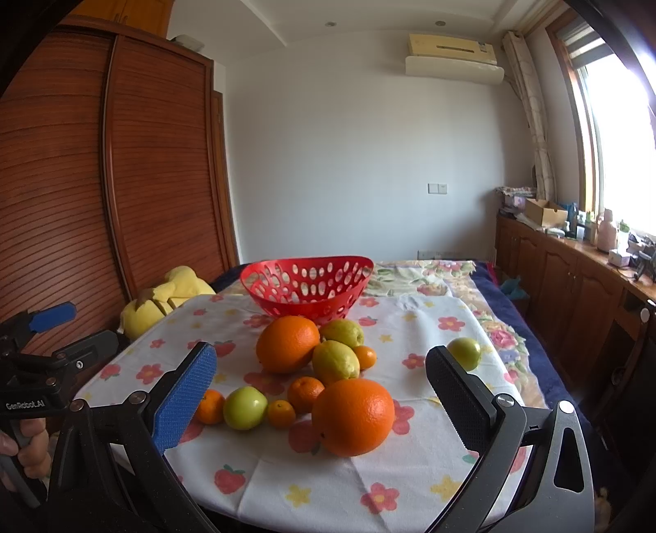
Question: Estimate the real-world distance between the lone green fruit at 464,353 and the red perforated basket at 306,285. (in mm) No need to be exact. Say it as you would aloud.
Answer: three hundred sixty-five millimetres

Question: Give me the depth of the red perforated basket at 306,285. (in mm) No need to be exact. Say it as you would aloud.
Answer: five hundred sixty-three millimetres

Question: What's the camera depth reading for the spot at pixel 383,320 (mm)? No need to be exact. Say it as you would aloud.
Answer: four hundred sixty-three millimetres

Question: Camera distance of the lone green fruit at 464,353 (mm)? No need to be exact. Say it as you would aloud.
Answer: two hundred eighty-seven millimetres

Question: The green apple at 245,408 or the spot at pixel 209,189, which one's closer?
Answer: the green apple at 245,408

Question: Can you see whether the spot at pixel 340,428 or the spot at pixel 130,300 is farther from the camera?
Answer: the spot at pixel 130,300

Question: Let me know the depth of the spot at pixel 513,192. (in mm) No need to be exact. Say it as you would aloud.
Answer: one thousand four hundred eighty-nine millimetres

